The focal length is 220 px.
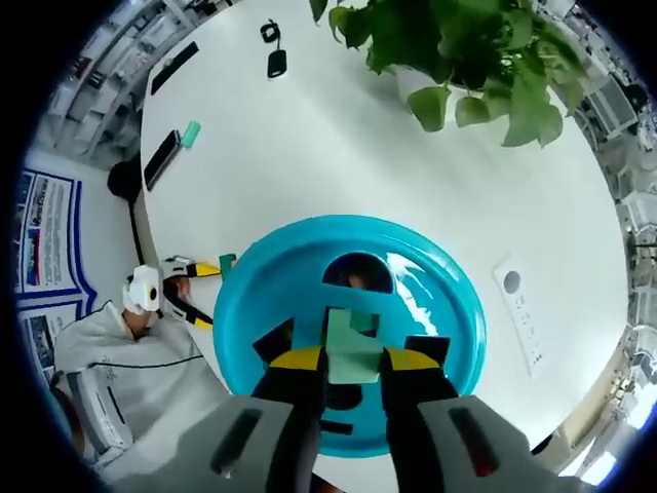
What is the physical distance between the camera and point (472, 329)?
0.115m

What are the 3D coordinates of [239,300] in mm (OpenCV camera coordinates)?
(-71, 34, 130)

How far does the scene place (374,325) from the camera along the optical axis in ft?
0.416

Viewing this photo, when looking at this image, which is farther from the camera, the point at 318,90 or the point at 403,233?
the point at 318,90

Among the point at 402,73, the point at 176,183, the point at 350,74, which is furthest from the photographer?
the point at 176,183

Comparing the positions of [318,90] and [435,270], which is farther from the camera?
[318,90]

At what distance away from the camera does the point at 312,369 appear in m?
0.084

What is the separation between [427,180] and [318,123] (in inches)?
8.19

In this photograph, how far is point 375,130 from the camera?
31.8 cm

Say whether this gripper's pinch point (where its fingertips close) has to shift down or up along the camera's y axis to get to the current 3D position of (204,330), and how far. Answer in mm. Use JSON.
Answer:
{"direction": "down", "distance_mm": 105}

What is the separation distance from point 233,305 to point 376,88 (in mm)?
410

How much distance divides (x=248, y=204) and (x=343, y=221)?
27.9 cm

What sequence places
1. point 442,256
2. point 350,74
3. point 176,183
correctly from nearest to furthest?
1. point 442,256
2. point 350,74
3. point 176,183

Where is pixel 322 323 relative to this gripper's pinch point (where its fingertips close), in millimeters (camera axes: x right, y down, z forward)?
(-25, -10, 2)

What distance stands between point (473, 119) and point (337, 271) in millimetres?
224

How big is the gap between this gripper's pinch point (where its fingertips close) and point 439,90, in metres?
0.223

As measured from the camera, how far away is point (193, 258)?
0.350m

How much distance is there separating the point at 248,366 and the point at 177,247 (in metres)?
0.377

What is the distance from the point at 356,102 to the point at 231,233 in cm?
32.4

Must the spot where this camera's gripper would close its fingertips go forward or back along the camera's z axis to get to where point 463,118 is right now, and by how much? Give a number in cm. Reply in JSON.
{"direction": "forward", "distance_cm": 5.2}

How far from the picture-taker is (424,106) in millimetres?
173

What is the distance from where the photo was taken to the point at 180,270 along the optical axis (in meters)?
0.299

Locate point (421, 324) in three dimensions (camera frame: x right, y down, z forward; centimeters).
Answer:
(4.8, 4.6, 12.4)

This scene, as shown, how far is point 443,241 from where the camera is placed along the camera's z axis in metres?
0.306

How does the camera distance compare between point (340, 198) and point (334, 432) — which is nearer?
point (334, 432)

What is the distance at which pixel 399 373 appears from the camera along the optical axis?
0.081 metres

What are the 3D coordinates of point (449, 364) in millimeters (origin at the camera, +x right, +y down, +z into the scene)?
(72, 79, 122)
